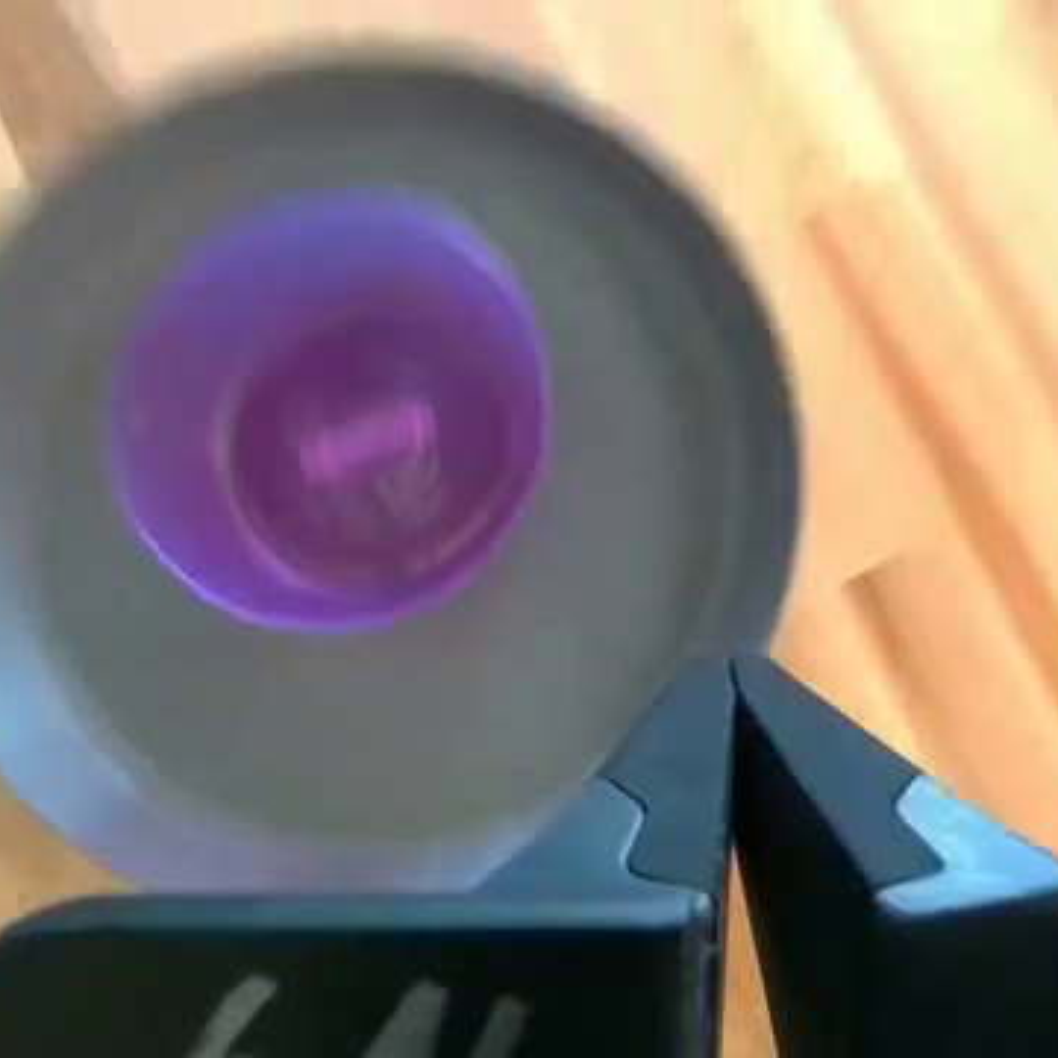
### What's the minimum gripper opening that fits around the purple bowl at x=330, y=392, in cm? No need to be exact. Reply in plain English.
For the purple bowl at x=330, y=392, the width is 13 cm.

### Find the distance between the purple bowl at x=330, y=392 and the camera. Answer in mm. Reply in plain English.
Seen from the camera, the purple bowl at x=330, y=392 lies at a depth of 305 mm.

